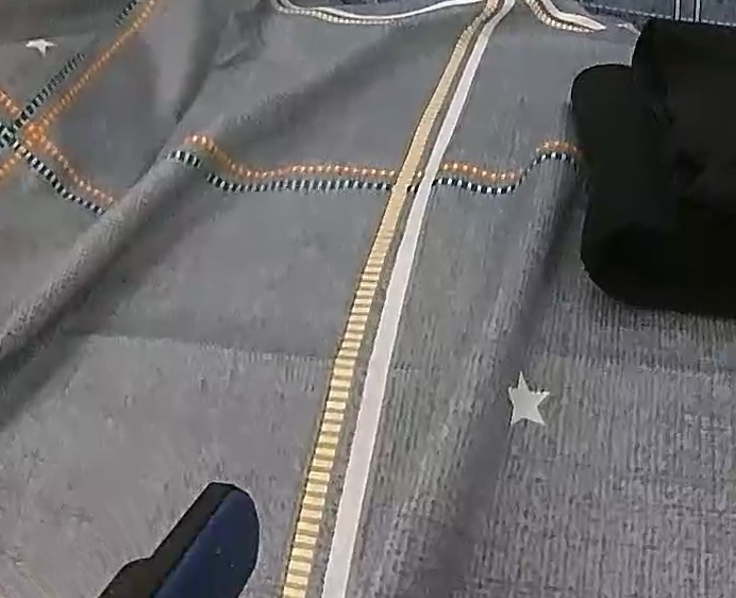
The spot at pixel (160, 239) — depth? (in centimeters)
Somewhere near 25.4 centimetres.
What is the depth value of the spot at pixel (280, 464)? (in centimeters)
Looks like 18.7 centimetres.
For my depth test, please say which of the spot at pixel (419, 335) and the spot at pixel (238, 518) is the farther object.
The spot at pixel (419, 335), I'd say.
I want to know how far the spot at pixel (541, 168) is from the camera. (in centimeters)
It's roughly 23.9 centimetres from the lens.
